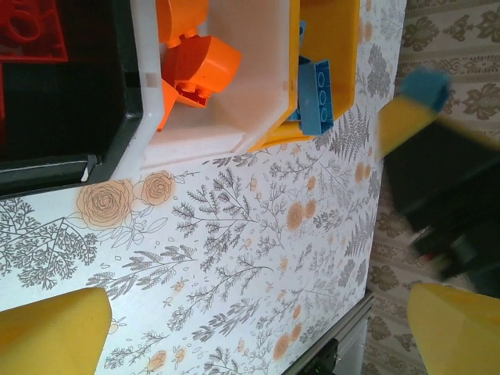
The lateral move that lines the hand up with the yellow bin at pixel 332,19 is 7.8 cm right.
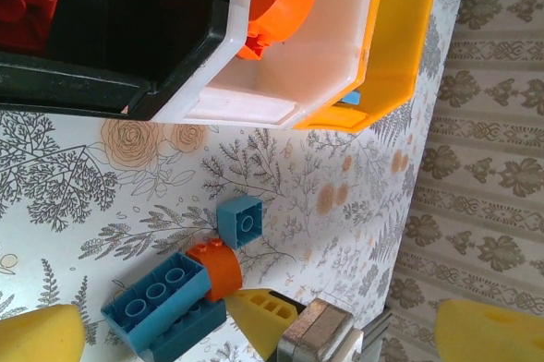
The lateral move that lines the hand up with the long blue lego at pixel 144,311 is 6.8 cm left.
